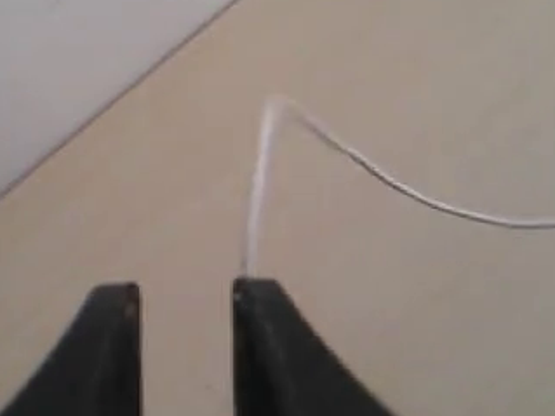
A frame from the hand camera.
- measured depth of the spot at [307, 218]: 23 inches
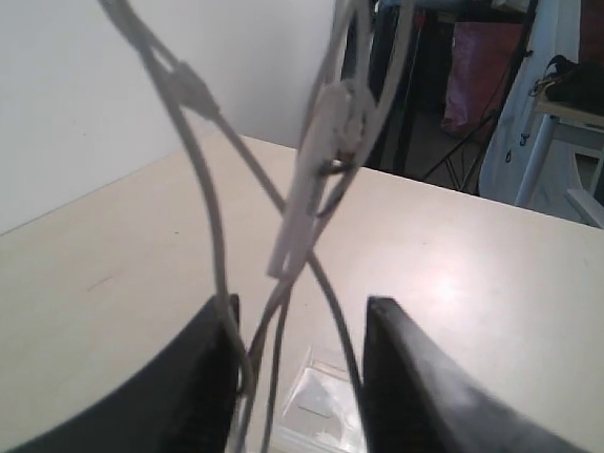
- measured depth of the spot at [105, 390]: 16 inches
